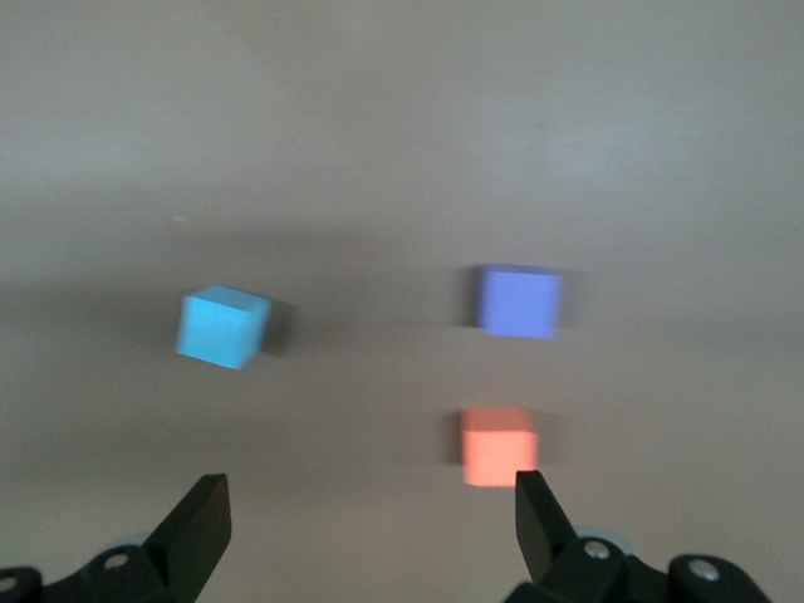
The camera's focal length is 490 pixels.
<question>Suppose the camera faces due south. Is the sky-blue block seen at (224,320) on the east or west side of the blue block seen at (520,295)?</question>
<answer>east</answer>
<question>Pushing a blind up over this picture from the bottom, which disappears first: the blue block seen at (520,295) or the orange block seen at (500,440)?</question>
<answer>the orange block</answer>
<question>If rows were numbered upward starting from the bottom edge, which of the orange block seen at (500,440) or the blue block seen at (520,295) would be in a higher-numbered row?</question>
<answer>the blue block</answer>
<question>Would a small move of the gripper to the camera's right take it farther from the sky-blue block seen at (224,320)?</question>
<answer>yes</answer>
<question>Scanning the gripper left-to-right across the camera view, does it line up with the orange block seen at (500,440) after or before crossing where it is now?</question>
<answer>after</answer>
